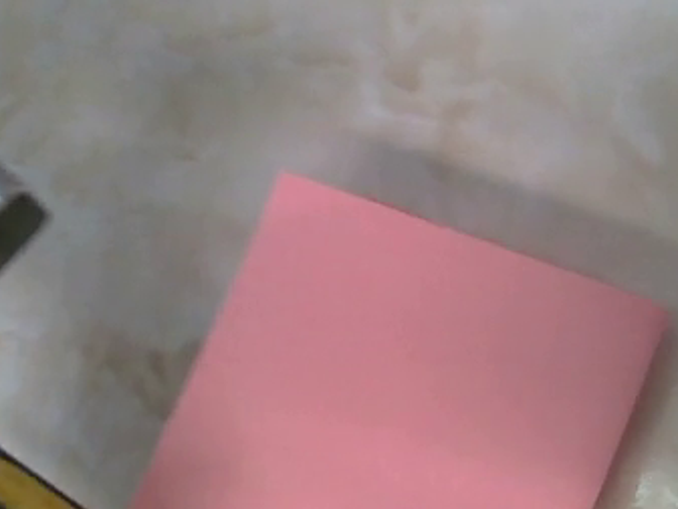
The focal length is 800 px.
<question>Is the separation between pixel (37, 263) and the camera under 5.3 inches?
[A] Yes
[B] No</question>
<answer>[B]</answer>
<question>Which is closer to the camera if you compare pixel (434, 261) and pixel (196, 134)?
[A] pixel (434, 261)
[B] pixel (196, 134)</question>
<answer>[A]</answer>
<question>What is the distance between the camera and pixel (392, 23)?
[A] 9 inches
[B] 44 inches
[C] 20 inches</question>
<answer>[A]</answer>
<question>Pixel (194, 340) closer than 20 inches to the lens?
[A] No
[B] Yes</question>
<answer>[B]</answer>
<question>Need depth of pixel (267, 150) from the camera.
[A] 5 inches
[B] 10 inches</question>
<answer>[B]</answer>
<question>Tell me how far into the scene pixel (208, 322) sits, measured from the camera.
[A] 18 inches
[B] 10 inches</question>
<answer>[B]</answer>
